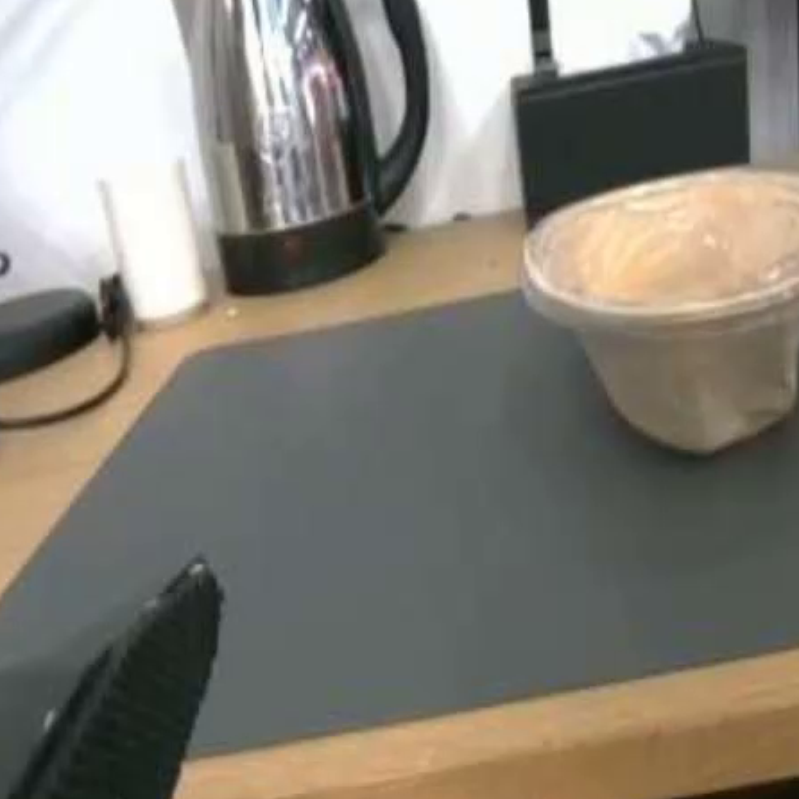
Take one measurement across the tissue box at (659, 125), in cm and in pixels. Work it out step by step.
Actual size: about 20.2 cm
Edge pixels: (518, 151), (747, 110)
Apparent size = sqrt((747 - 518)^2 + (151 - 110)^2) = 233 px
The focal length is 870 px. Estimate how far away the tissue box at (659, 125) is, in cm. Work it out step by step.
Distance = focal length * actual size / apparent size = 870 * 20.2 / 233 = 75.4 cm
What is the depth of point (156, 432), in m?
0.53
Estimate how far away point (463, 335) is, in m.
0.58
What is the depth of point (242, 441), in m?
0.49
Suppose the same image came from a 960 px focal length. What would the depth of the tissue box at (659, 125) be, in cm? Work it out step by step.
Distance = focal length * actual size / apparent size = 960 * 20.2 / 233 = 83.2 cm
